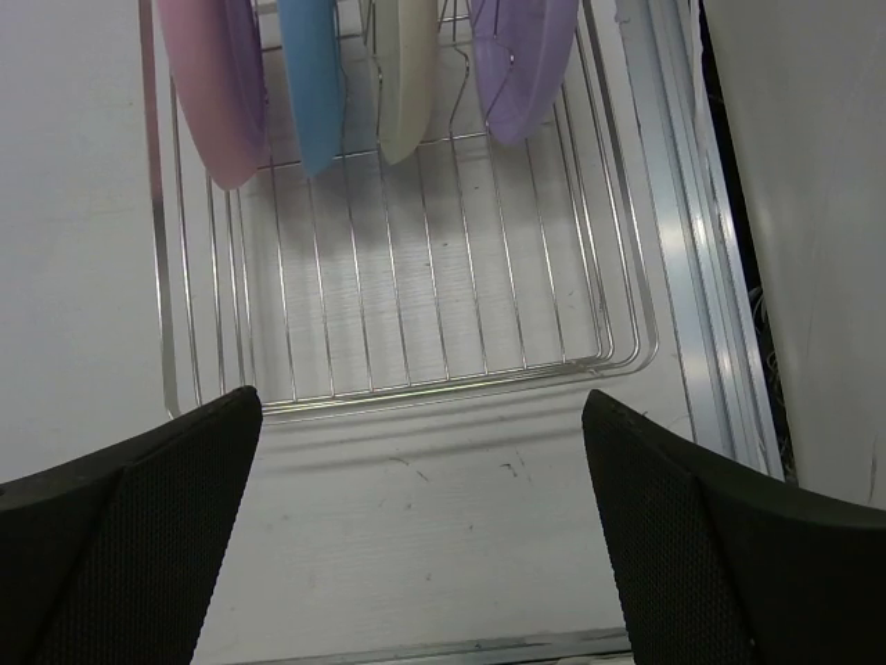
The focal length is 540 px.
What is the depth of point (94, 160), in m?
0.483
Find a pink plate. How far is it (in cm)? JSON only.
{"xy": [211, 35], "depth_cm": 27.8}
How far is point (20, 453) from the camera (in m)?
0.454
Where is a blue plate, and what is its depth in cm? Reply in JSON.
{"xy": [309, 38], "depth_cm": 29.2}
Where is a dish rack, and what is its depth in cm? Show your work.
Pixel: (447, 273)
Opposite edges: (155, 224), (623, 173)
Size in the image = √((623 − 155)² + (224 − 173)²) = 471 px
Physical size ≈ 40.4 cm
Depth = focal length × physical size / size in the image = 540 × 40.4 / 471 = 46.3 cm
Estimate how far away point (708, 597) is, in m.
0.079
